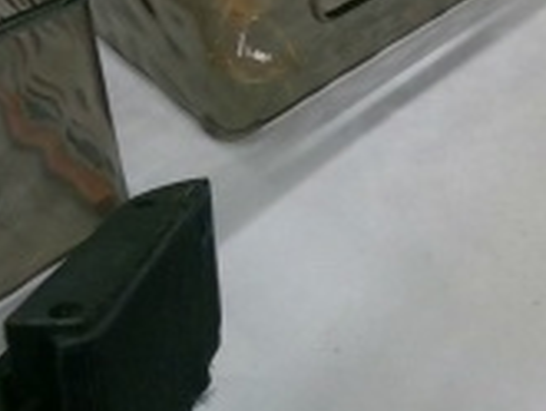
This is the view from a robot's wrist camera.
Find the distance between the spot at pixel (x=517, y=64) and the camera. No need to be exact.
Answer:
Depth: 25 cm.
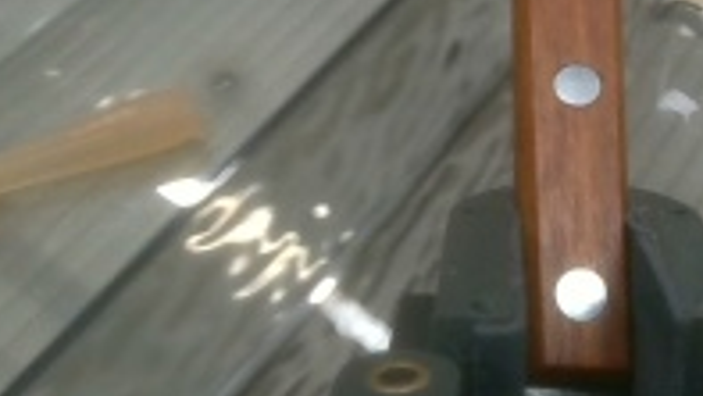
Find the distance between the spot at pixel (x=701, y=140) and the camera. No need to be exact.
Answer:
Depth: 24 cm.
